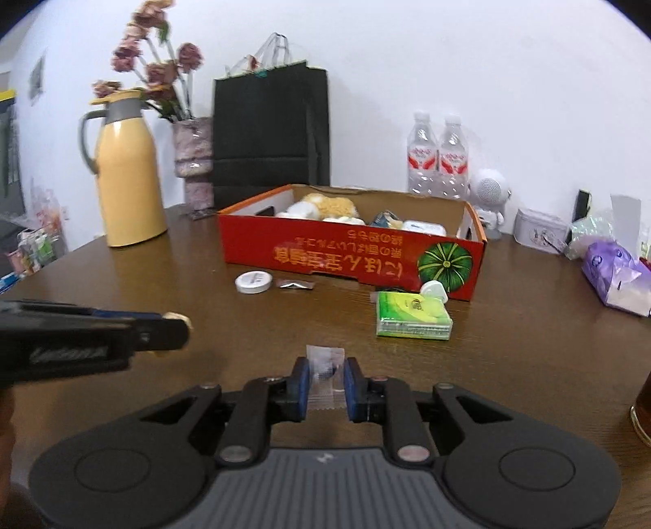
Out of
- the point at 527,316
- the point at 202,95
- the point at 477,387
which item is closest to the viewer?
the point at 477,387

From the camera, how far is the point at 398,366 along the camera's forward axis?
0.746 ft

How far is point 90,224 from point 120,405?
4.981 feet

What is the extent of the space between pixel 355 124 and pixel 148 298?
1.725 feet

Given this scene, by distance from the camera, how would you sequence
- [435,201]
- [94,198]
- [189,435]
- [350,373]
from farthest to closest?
[94,198] > [435,201] > [350,373] > [189,435]

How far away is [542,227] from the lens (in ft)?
1.489

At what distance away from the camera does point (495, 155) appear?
495 mm

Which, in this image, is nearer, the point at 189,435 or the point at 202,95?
the point at 189,435

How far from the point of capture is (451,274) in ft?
0.978

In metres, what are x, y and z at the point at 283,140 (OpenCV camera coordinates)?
(-0.082, -0.300, 0.533)

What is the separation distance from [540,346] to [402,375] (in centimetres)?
15.2

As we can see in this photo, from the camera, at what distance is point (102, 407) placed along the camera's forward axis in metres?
0.175

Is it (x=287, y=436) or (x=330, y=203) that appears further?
(x=330, y=203)

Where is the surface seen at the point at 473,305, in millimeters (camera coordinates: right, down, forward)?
(163, 13, 304)

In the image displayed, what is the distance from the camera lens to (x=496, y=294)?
0.324 m

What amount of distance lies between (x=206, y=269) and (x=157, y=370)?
195 mm

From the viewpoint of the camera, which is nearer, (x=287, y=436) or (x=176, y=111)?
(x=287, y=436)

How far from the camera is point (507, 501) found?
0.037 metres

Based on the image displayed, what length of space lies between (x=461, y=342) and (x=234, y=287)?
0.251m

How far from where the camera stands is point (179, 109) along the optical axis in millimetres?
568

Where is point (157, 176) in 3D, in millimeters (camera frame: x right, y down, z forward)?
(-336, -234, 506)

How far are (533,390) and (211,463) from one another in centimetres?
23.8

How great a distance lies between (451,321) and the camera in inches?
9.65
